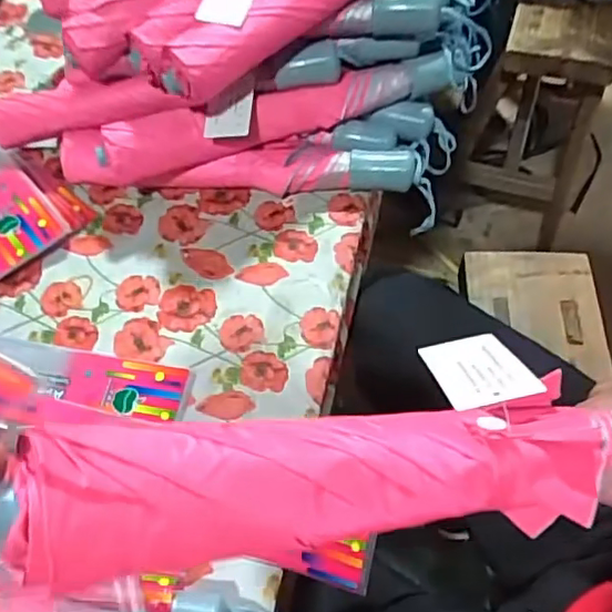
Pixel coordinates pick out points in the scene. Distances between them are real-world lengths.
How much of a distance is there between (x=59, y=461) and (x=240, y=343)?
14.46 inches

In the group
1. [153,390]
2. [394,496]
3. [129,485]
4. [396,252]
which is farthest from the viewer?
[396,252]

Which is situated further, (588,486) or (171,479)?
(588,486)

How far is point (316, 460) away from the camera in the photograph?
211 mm

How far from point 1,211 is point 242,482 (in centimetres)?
51.6

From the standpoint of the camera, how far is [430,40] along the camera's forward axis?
0.610 m

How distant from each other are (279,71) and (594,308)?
412 mm

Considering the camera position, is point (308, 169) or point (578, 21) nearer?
point (308, 169)

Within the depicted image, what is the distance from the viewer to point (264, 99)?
589mm

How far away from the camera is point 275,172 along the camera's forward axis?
0.601 m

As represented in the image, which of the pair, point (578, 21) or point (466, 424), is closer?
point (466, 424)

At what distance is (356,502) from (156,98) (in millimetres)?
488

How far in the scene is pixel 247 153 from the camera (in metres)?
0.603

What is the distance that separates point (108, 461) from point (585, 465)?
20.0cm

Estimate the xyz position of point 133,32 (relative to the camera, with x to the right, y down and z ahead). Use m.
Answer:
(-0.145, -0.224, 0.532)

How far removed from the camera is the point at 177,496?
0.597 feet

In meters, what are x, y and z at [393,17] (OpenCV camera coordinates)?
(0.075, -0.253, 0.587)

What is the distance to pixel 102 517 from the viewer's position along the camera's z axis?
0.170 m

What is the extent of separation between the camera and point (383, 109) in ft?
2.064

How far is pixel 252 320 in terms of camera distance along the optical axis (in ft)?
1.797

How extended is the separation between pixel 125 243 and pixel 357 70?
0.893ft

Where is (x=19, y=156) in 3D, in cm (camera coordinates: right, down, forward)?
(-30.2, -15.4, 65.2)

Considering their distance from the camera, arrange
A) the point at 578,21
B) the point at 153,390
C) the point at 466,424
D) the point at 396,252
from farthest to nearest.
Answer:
1. the point at 396,252
2. the point at 578,21
3. the point at 153,390
4. the point at 466,424
